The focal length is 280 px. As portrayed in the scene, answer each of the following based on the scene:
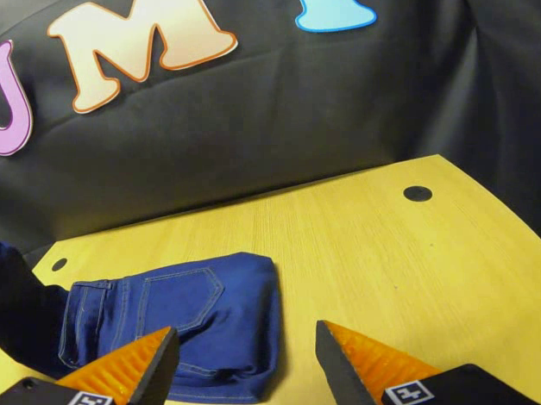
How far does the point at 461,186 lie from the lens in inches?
18.32

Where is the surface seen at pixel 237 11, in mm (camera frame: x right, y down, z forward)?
(-51, -417, 416)

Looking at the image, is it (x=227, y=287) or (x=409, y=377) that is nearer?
(x=409, y=377)

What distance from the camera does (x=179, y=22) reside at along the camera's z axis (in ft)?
1.365

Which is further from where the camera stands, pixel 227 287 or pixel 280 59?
pixel 280 59

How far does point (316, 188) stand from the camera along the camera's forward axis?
0.604 meters

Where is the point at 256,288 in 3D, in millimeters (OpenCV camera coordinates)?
(-16, 120, 329)

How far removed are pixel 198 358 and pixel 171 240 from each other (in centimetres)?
35.4

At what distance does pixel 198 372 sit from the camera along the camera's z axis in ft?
0.771

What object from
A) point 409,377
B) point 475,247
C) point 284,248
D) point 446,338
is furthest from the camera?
point 284,248

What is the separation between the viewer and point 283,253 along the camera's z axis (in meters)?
0.448

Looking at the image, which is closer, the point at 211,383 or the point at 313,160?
the point at 211,383

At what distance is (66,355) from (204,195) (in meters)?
0.469

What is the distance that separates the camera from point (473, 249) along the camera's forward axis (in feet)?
1.081

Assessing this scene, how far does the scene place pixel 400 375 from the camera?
83mm

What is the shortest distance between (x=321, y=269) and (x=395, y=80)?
466 mm

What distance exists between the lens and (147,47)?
434 mm

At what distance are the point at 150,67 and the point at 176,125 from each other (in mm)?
150

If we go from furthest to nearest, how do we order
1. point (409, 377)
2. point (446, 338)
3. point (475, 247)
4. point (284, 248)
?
point (284, 248) → point (475, 247) → point (446, 338) → point (409, 377)

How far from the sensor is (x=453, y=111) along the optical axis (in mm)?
555

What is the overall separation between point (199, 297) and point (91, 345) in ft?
0.600

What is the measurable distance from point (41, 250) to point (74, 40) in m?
0.725

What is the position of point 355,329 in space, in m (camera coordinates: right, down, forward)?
(0.103, 0.167, 0.288)
